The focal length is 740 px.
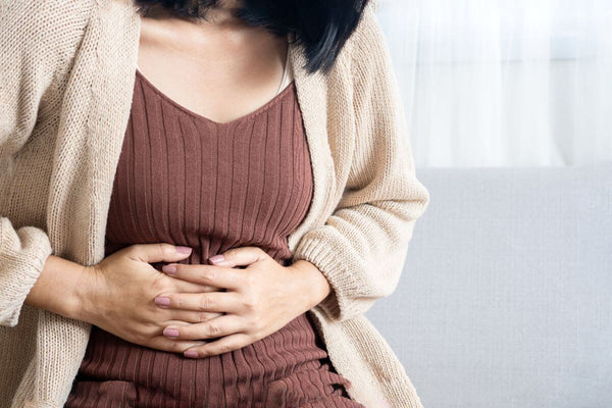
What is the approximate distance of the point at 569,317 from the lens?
4.70ft

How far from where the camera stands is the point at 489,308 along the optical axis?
1.47 meters

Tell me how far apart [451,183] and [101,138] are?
2.81ft

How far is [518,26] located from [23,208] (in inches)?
53.8

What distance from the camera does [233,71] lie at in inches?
40.1

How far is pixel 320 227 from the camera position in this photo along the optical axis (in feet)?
3.51

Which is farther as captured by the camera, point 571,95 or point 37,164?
point 571,95

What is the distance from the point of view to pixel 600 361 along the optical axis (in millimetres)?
1409

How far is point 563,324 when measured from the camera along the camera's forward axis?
1431 mm

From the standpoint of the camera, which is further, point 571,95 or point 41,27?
point 571,95

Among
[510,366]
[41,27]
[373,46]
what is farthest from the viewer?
[510,366]

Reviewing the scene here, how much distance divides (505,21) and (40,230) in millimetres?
1358

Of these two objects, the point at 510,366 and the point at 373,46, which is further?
the point at 510,366

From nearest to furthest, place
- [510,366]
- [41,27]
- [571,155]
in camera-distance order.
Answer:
[41,27] < [510,366] < [571,155]

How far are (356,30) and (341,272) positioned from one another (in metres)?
0.36

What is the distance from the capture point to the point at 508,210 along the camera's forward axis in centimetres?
151

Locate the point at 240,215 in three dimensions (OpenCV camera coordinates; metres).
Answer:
(-0.08, 0.01, 0.95)

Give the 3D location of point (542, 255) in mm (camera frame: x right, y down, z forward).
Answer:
(467, 102, 1469)

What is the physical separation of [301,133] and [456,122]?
3.21 feet

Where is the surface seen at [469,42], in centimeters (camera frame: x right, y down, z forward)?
(42, -42, 191)

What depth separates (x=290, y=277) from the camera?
0.99 m

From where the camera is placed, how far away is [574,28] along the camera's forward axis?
184cm

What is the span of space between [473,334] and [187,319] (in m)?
0.75
